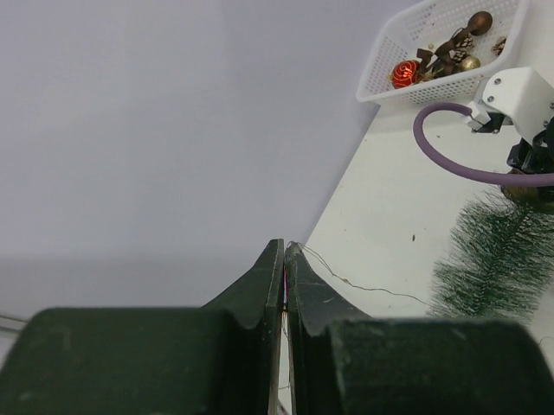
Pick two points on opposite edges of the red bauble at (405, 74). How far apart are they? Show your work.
Physical size ≈ 6.5 cm
Edges: (391, 74), (419, 74)
Size in pixels = 419 − 391 = 28 px
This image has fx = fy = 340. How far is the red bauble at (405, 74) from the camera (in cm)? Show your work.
Distance from the camera = focal length × physical size ÷ size in pixels = 340 × 6.5 ÷ 28 = 78.9 cm
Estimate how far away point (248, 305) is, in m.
0.08
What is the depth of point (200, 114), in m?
0.70
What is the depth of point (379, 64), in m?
0.87
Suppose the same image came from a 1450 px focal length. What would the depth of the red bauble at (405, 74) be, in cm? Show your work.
Distance from the camera = focal length × physical size ÷ size in pixels = 1450 × 6.5 ÷ 28 = 336.6 cm
